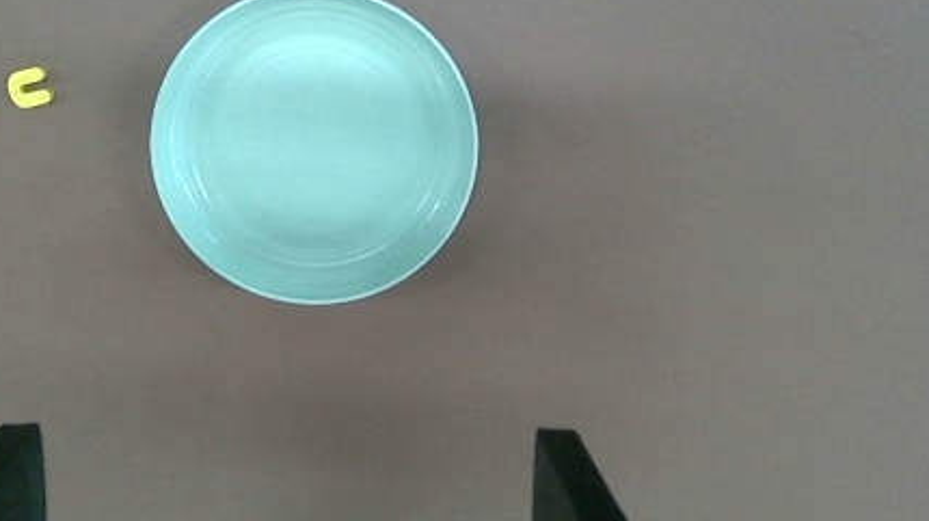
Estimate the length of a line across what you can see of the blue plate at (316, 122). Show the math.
Real size ≈ 19.7 cm
Edge pixels: (152, 144), (476, 144)
Apparent size = 476 - 152 = 324 px
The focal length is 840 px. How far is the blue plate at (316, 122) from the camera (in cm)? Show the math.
Distance = focal length · real size / apparent size = 840 · 19.7 / 324 = 51.1 cm
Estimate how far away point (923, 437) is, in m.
0.57
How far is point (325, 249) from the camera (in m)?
0.54
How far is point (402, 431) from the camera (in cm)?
57.4
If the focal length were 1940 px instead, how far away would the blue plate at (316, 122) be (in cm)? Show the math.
Distance = focal length · real size / apparent size = 1940 · 19.7 / 324 = 118.0 cm
